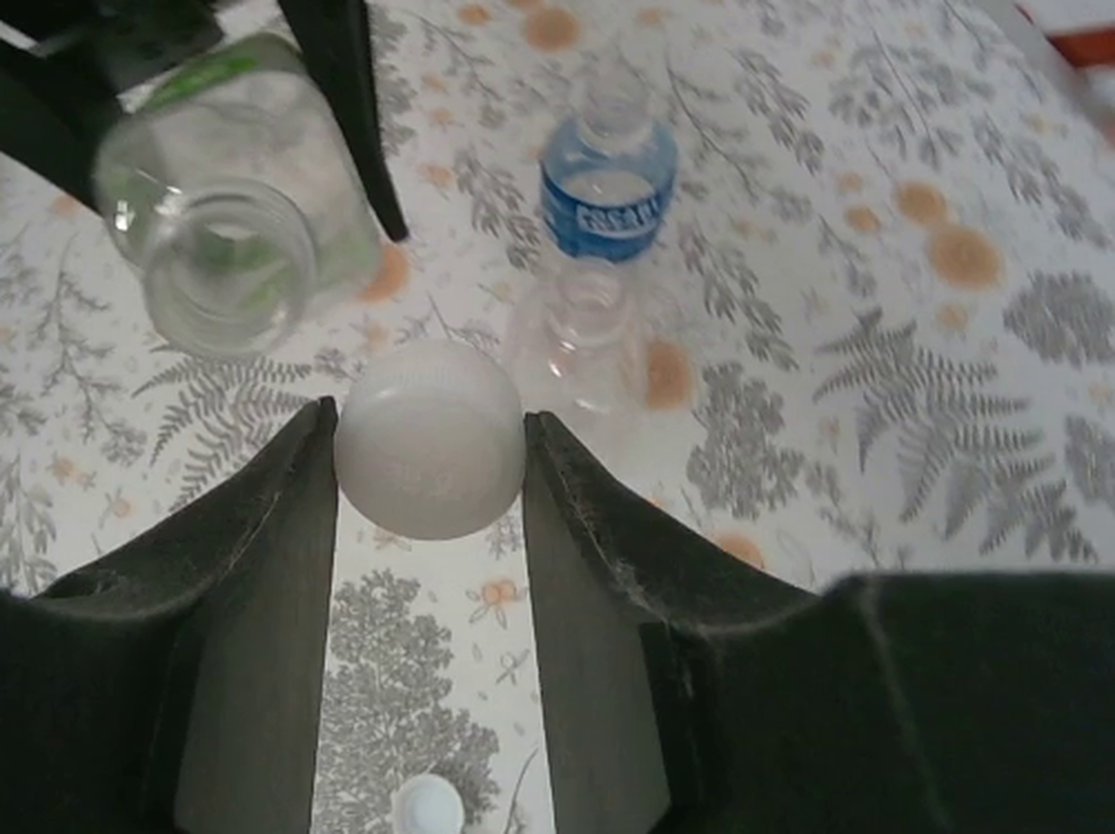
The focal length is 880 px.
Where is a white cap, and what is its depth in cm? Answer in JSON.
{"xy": [430, 432], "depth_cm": 13.5}
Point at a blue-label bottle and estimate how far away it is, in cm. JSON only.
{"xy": [610, 192], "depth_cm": 38.5}
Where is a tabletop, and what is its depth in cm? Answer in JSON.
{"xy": [884, 232], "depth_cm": 50.7}
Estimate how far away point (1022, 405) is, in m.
0.453
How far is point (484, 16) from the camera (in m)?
0.608
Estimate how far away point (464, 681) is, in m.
0.406
